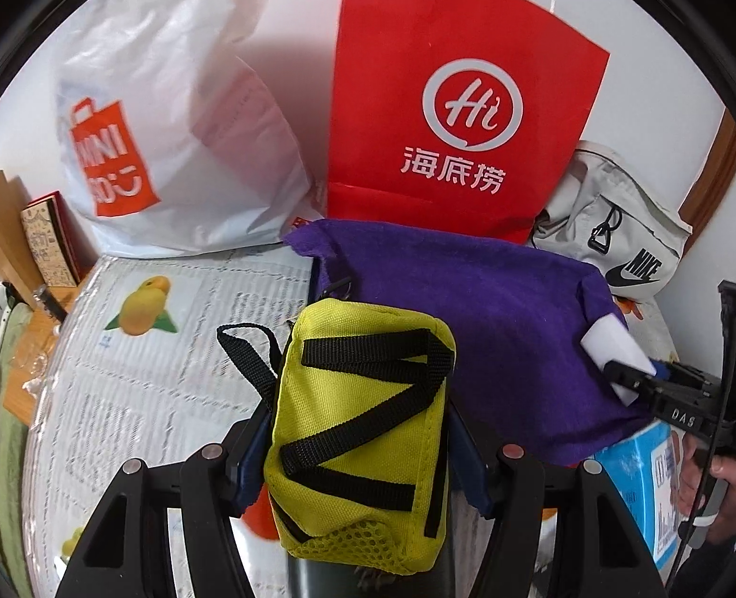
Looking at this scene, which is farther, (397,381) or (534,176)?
(534,176)

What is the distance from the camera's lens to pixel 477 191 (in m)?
0.25

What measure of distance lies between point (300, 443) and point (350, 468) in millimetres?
19

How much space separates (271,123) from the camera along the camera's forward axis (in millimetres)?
194

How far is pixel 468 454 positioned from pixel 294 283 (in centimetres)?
20.4

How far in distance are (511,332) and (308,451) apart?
224 millimetres

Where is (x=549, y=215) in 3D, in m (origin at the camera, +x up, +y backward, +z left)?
(0.102, -0.289, -0.214)

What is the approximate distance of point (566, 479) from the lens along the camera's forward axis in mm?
58

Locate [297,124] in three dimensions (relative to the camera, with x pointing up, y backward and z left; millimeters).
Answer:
(171, -242, 66)

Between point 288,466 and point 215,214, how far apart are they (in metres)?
0.20

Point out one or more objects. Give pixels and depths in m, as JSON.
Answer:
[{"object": "fruit-printed table cover", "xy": [153, 369], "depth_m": 0.177}, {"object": "red Haidilao paper bag", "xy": [462, 122], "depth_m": 0.201}, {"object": "white Miniso plastic bag", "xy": [177, 132], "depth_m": 0.126}, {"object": "yellow-green pouch", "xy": [362, 426], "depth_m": 0.091}]

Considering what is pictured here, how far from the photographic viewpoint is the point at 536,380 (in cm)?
22.0

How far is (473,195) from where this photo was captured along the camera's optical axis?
0.26 meters

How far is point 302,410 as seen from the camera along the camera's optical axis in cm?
9.5

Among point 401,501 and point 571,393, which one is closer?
point 401,501

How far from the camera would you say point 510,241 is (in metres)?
0.29

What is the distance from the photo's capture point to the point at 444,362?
105 millimetres

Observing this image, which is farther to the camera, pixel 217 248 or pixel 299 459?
pixel 217 248
